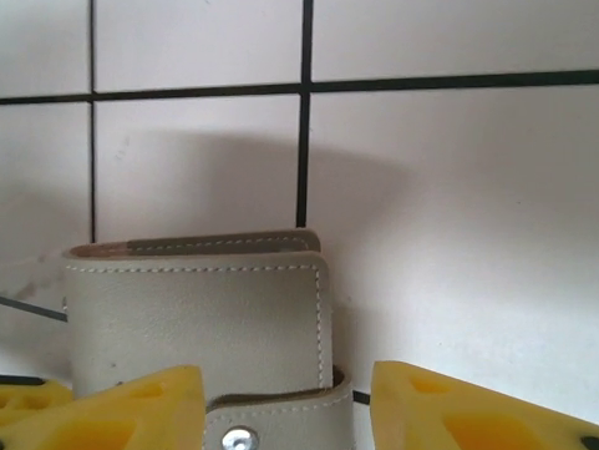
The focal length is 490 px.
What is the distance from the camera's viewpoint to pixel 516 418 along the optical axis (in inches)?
2.79

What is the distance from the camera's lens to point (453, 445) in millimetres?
64

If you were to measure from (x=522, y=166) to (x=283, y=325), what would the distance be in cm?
7.7

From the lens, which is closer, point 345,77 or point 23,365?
point 345,77

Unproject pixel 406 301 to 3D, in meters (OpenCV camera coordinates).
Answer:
(0.033, 0.023, 0.153)

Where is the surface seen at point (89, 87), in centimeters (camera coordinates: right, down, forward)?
(-8.9, -5.8, 20.2)

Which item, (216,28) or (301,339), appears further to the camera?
(216,28)

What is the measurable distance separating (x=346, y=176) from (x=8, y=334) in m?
0.199

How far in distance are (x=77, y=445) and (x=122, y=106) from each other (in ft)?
0.502

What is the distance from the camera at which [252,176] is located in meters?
0.172

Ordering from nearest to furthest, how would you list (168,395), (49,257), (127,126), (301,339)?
1. (168,395)
2. (301,339)
3. (127,126)
4. (49,257)

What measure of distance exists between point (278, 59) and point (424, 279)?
85mm

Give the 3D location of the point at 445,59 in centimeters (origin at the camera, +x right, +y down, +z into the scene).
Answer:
(4.1, -4.7, 14.0)

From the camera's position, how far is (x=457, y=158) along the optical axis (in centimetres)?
14.2

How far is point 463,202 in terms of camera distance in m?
0.143

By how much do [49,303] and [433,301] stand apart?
0.177 metres

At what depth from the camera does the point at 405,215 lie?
150mm

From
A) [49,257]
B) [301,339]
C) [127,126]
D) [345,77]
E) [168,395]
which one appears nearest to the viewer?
[168,395]

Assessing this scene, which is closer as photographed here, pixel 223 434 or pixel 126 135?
pixel 223 434

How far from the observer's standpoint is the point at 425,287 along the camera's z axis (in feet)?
0.493

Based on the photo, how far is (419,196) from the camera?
0.485ft

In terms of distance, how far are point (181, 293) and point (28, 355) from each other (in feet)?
0.525

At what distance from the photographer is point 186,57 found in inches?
7.04
